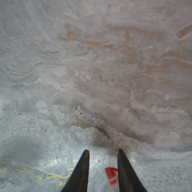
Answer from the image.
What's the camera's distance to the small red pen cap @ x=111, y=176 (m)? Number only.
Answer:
0.106
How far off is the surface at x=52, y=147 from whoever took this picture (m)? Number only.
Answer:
0.113
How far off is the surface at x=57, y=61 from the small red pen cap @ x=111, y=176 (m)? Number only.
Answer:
0.116
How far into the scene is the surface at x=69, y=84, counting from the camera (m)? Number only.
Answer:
0.102
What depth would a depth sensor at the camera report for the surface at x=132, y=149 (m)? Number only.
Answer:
0.100
